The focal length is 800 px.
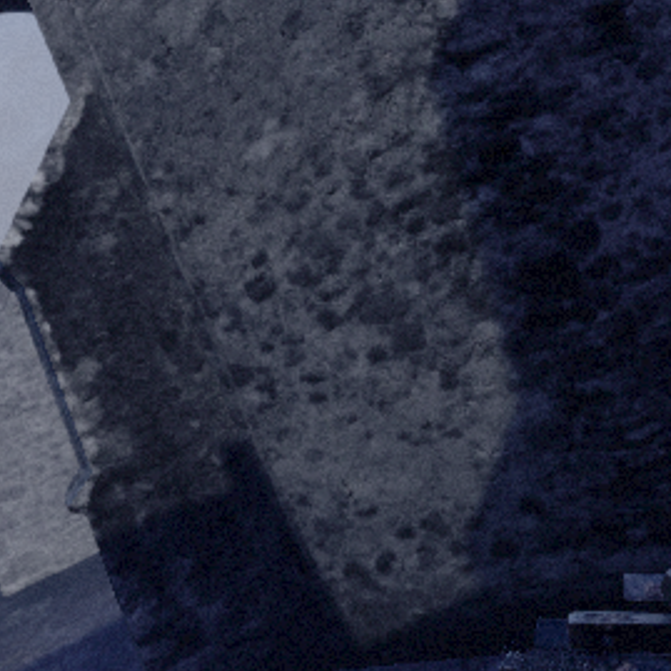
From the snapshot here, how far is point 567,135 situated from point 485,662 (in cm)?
384

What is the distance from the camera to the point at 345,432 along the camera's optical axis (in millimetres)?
6073

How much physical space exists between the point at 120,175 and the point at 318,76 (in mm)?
1879

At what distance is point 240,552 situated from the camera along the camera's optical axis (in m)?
6.50

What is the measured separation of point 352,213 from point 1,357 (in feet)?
29.8

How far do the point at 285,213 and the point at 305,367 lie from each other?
1.18 metres

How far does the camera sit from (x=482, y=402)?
5.48 metres

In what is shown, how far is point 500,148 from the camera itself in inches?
193

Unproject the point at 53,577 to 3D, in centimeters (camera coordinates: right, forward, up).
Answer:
(-430, 1294, -366)

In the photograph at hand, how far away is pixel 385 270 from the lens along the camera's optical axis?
5.52 meters

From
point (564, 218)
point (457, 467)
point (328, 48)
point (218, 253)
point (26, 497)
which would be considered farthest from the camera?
point (26, 497)

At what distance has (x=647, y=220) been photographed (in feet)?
16.4

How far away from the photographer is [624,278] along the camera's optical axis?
499 cm

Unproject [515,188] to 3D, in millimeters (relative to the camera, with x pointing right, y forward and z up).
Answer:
(1147, 4932, 945)

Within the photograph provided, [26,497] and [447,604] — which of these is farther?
[26,497]

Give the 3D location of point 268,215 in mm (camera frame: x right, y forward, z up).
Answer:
(-477, 5815, 896)

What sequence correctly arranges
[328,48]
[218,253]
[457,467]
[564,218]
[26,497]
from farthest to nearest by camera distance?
1. [26,497]
2. [218,253]
3. [457,467]
4. [328,48]
5. [564,218]

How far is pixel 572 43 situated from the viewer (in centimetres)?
485

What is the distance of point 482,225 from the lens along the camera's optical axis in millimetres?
5101

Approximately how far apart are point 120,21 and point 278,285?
2.30 m

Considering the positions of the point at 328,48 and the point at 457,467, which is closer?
the point at 328,48

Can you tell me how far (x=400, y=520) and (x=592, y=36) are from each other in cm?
367

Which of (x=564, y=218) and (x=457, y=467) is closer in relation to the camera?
(x=564, y=218)
